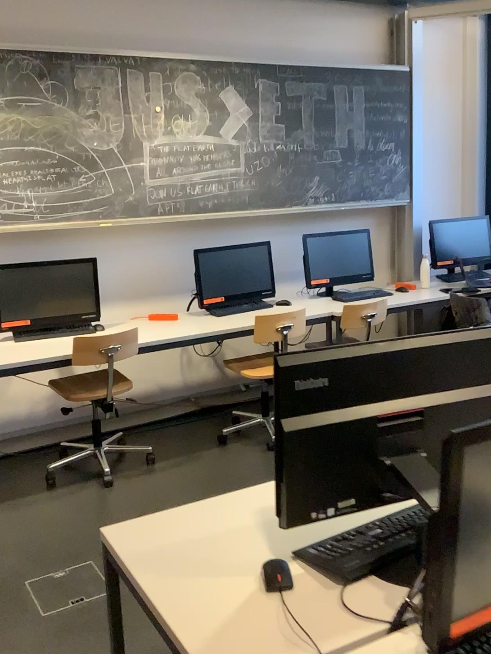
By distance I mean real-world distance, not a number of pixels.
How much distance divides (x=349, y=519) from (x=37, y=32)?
12.2 ft

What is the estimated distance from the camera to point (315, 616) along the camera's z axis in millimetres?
1382

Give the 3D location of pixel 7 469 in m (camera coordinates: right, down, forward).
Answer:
(-1.35, 0.80, 4.13)

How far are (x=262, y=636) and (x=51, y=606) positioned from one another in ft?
5.52

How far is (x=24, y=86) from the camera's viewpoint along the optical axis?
4060 millimetres

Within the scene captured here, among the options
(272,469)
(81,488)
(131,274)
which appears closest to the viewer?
(272,469)

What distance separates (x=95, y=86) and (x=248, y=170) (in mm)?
1176

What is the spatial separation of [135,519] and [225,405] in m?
3.15

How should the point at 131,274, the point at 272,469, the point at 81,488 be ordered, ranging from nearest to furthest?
1. the point at 272,469
2. the point at 81,488
3. the point at 131,274

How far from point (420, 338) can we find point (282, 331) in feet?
8.47

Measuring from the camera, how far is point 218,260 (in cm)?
469

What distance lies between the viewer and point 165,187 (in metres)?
4.58

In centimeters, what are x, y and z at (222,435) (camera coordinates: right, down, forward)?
(-15, 68, 454)

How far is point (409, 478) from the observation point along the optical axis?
162 cm

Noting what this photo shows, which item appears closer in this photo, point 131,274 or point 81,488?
point 81,488

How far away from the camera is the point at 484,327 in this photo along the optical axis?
170 cm

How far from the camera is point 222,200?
15.7 ft

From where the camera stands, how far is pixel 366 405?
158cm

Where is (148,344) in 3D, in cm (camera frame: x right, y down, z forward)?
(-55, 10, 411)

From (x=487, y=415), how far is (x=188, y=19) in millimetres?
3939

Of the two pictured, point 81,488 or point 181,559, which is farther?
point 81,488

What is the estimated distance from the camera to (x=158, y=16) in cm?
463
